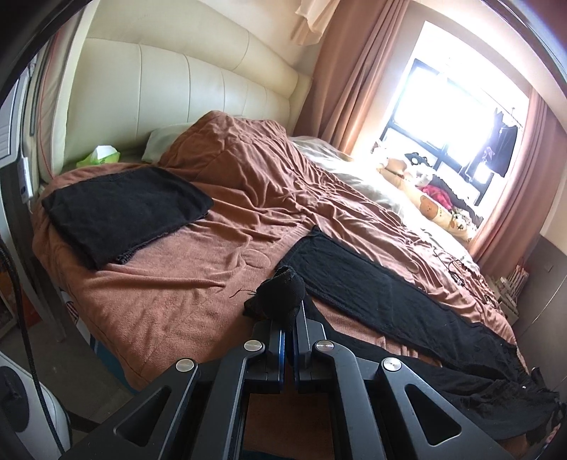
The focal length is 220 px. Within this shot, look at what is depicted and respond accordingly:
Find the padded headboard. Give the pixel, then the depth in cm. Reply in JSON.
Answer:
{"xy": [170, 81], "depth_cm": 48.5}

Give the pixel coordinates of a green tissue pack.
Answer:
(99,156)

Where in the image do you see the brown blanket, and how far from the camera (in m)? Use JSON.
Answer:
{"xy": [198, 283], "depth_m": 0.275}

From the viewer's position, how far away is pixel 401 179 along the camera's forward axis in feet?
4.856

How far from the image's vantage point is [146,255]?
0.918 feet

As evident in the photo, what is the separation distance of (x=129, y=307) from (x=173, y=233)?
0.588 ft

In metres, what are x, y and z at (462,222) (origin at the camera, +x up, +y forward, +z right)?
(0.191, 1.377, 1.482)

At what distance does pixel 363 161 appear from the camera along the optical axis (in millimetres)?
1508

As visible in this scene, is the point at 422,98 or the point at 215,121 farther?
the point at 422,98

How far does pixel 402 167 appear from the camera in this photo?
1.476m

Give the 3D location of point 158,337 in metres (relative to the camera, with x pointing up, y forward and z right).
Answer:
(-0.100, 0.192, -0.137)

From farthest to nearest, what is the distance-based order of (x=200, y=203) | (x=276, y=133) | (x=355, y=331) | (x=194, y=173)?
(x=276, y=133)
(x=194, y=173)
(x=200, y=203)
(x=355, y=331)

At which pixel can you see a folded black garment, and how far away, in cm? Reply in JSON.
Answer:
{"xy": [124, 212], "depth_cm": 28.1}

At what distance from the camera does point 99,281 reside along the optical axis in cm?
19.2

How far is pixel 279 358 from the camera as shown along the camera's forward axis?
0.072m

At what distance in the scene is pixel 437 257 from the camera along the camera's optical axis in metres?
0.788

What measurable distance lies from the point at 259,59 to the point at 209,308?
49.19 inches

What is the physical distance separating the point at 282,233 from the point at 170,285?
0.949 ft

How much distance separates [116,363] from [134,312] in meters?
0.076

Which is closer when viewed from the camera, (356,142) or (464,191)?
(356,142)

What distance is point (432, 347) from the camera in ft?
1.098
